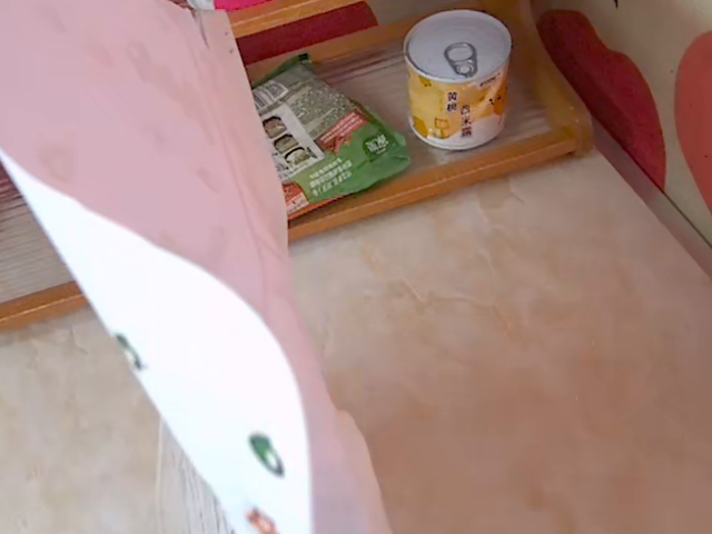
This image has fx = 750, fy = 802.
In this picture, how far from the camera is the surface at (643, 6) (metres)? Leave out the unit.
0.505
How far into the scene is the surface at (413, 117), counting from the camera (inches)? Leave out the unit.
22.0
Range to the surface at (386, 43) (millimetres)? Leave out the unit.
628
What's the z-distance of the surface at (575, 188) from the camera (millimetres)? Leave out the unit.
541
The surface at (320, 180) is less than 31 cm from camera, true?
No.
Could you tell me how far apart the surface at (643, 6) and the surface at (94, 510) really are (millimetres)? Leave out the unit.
461
